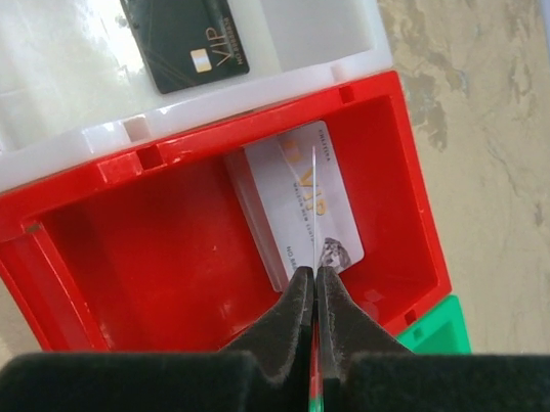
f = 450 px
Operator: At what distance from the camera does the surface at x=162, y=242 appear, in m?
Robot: 0.231 metres
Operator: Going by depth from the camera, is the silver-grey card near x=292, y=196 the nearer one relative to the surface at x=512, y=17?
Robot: yes
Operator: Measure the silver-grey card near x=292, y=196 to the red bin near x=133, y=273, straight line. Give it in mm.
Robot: 89 millimetres
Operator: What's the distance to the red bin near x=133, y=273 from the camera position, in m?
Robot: 0.225 metres
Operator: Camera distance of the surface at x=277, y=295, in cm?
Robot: 26.3 centimetres
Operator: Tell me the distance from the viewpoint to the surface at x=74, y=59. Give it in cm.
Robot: 21.4 centimetres
